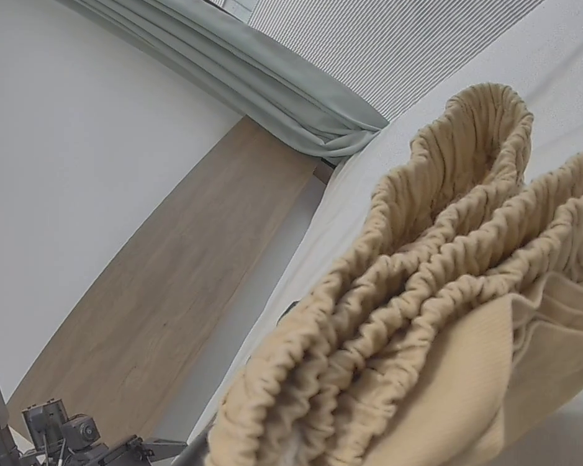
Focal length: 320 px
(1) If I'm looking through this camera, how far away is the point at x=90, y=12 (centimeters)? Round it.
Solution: 124 cm
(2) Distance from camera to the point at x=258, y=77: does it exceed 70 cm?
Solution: yep
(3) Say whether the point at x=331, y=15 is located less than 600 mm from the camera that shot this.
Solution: nope
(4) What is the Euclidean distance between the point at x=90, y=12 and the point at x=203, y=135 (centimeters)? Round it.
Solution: 93 cm
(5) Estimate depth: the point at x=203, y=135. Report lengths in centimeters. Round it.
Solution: 129 cm
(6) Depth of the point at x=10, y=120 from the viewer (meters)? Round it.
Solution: 0.95 m
